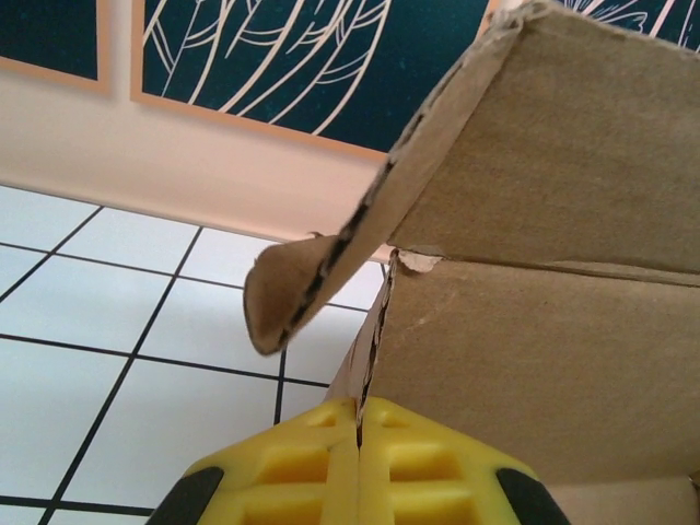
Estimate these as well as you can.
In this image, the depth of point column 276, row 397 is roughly 288 mm.
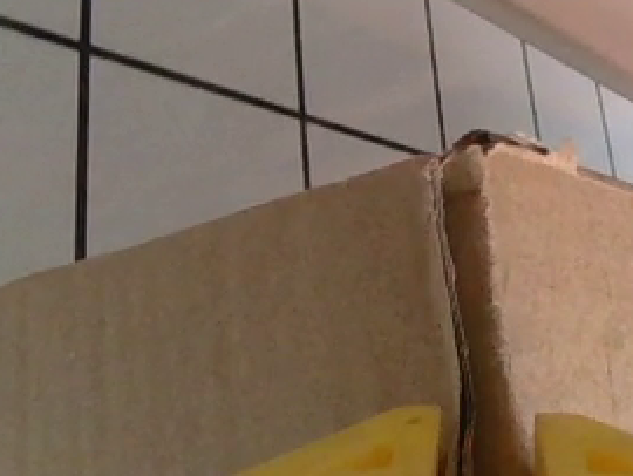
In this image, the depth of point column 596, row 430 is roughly 85 mm.
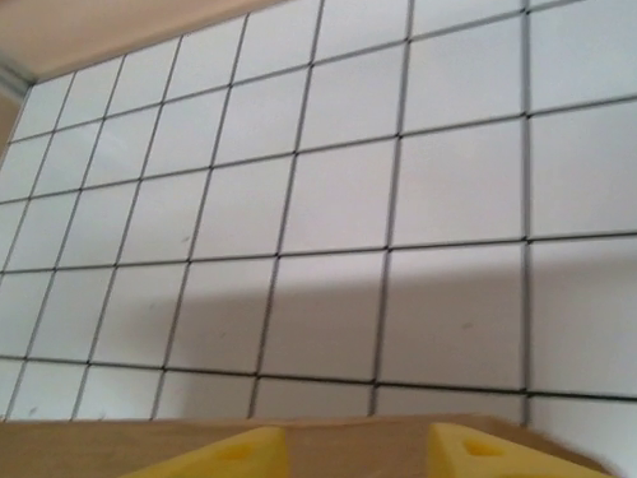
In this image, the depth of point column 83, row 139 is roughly 652 mm.
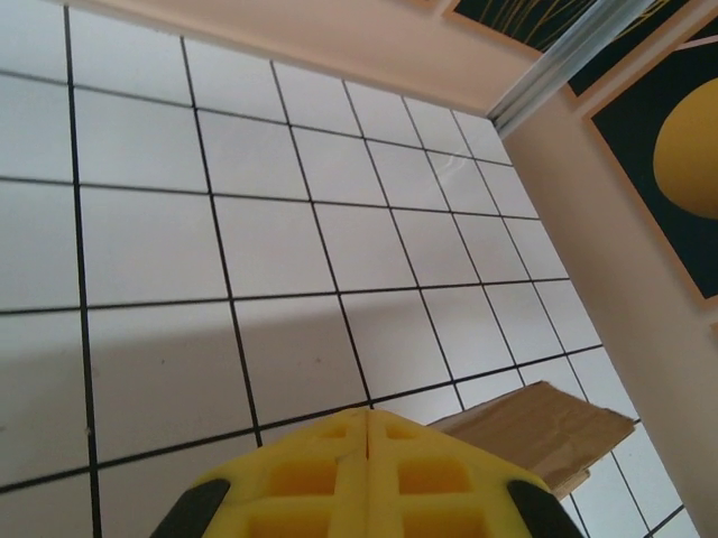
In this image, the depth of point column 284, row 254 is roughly 394 mm.
